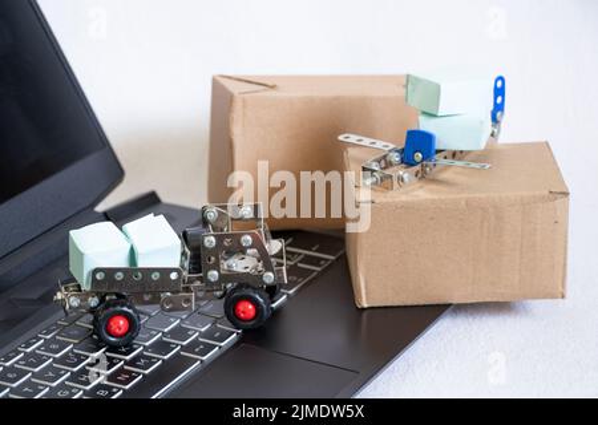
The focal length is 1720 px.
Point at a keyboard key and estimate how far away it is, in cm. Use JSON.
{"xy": [165, 377], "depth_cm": 93.9}
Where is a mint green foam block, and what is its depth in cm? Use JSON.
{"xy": [449, 94], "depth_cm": 101.7}
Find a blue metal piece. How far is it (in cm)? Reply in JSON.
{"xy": [498, 100], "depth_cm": 107.6}
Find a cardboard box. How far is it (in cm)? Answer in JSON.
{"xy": [464, 233], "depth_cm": 100.7}
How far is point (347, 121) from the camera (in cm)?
110.3
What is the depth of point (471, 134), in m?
1.02
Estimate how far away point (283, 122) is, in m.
1.10
